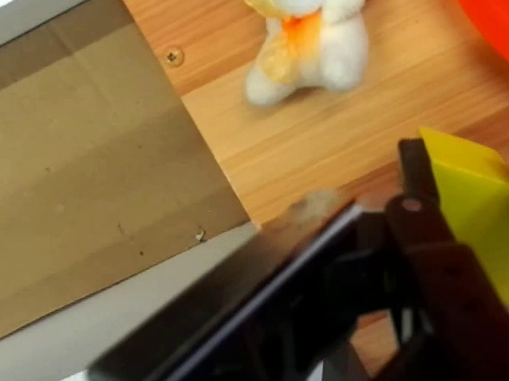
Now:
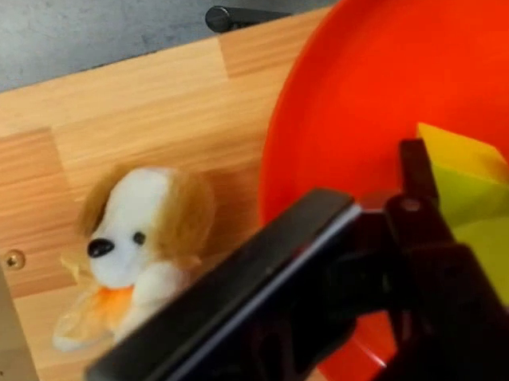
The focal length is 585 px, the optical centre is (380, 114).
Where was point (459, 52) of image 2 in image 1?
out of view
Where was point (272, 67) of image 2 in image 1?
out of view
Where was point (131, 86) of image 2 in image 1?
out of view
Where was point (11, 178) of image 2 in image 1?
out of view
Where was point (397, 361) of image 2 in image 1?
on the gripper
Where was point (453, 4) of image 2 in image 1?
out of view
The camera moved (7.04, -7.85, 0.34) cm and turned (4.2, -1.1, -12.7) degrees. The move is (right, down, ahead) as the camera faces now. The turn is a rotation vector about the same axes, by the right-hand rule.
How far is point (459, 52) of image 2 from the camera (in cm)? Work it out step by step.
Match in image 1: out of view, so can't triangulate
Depth by eye ≈ 18.3 cm
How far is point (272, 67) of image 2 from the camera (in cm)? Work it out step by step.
Match in image 1: out of view, so can't triangulate
Depth by eye ≈ 20.8 cm
